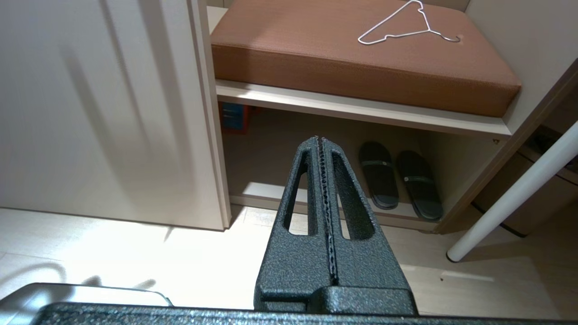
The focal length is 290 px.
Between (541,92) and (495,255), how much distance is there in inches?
21.93

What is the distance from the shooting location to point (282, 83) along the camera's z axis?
2.163 ft

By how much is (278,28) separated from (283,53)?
0.344 feet

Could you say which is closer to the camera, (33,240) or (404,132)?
(33,240)

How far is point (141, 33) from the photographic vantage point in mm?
458

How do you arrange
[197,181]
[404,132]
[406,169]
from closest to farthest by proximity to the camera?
[197,181]
[406,169]
[404,132]

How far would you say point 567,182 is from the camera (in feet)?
2.478

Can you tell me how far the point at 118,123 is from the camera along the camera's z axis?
1.961ft

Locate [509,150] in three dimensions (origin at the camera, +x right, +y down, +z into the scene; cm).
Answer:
(49.9, -3.4, 64.7)

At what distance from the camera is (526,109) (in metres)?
0.588

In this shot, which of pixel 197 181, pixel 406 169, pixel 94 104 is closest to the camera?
pixel 94 104

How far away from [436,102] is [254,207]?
601mm

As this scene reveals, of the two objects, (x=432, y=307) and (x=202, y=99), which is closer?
(x=202, y=99)

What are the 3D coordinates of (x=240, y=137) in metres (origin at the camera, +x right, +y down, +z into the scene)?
(-0.183, -0.102, 1.081)

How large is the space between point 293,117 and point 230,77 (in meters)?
0.518

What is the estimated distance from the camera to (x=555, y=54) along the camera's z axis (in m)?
0.530

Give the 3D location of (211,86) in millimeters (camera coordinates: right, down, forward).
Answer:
(-147, -149, 544)

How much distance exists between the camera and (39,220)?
0.846 metres

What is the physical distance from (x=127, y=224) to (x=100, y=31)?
0.590 m

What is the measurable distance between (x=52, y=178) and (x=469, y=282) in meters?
1.174

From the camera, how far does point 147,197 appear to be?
2.566 ft

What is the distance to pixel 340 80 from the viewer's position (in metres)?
0.636

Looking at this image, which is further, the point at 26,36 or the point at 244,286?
the point at 244,286
